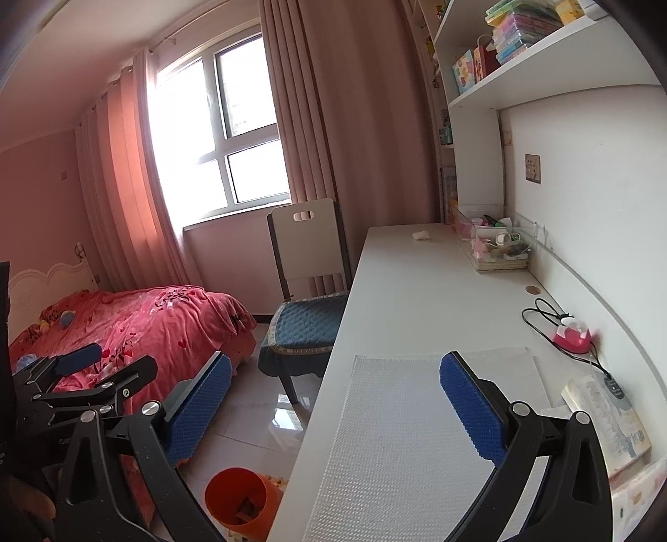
<question>Which is the closer of the two, the spot at (122,282) or the spot at (503,201)?</question>
<answer>The nearer one is the spot at (503,201).</answer>
<question>Depth reading at the spot at (233,113)?</question>
<answer>The spot at (233,113) sits about 136.4cm away.</answer>
<question>Give a pixel on a white wad, and its distance along the optical axis in centimetres.</question>
<answer>(422,236), 99.7cm</answer>
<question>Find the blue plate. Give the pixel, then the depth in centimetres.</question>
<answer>No blue plate in view, so I can't say.</answer>
